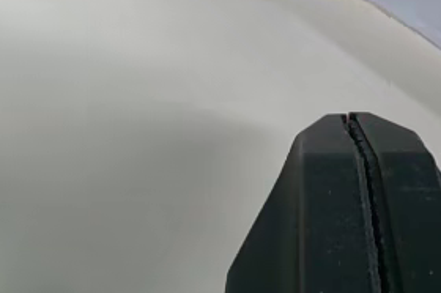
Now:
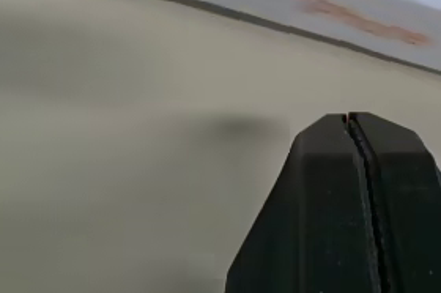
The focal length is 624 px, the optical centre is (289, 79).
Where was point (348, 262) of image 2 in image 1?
on the gripper
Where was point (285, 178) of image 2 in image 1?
on the gripper
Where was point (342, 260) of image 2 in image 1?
on the gripper
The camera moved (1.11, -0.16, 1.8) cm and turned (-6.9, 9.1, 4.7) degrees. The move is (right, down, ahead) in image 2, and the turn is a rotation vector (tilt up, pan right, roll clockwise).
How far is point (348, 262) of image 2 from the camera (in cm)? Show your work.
Match in image 1: it moves with the camera, so can't triangulate
Estimated depth ≈ 6.3 cm
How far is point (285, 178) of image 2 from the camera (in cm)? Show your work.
Match in image 1: it moves with the camera, so can't triangulate
Estimated depth ≈ 7.7 cm
